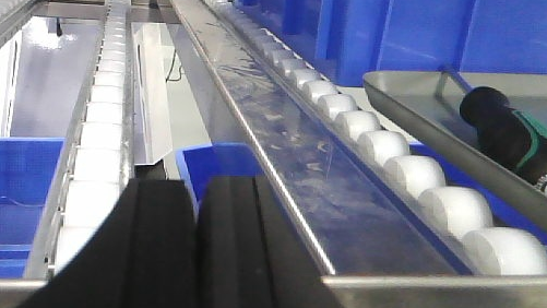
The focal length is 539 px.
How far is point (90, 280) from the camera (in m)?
0.08
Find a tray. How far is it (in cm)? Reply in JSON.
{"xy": [406, 90], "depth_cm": 39.0}
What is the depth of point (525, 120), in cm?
27.5
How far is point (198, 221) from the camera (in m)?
0.10
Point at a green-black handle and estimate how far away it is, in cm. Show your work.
Position in the image: (511, 134)
Edge pixels: (499, 163), (534, 118)
Size in pixels = √((534 − 499)² + (163 − 118)²) = 57 px
Real size ≈ 2.9 cm
Depth = focal length × real size / size in pixels = 539 × 2.9 / 57 = 27.4 cm
